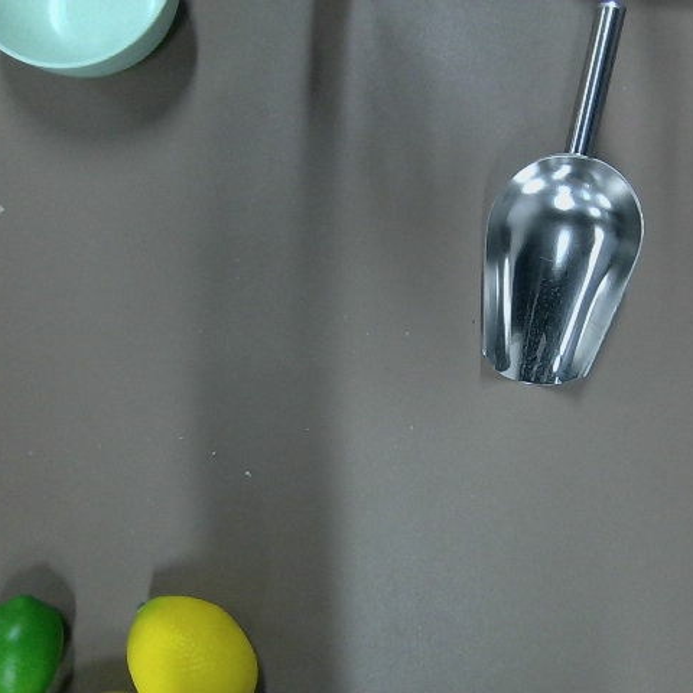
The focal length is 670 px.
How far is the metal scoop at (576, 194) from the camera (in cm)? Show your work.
Actual size ~ 8.2 cm
Edge pixels: (519, 172), (642, 219)
Apparent size = sqrt((642 - 519)**2 + (219 - 172)**2) = 132 px
Depth = focal length * actual size / apparent size = 670 * 8.2 / 132 = 41.6 cm
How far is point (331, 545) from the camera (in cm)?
44.8
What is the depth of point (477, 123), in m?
0.457
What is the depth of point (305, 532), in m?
0.448
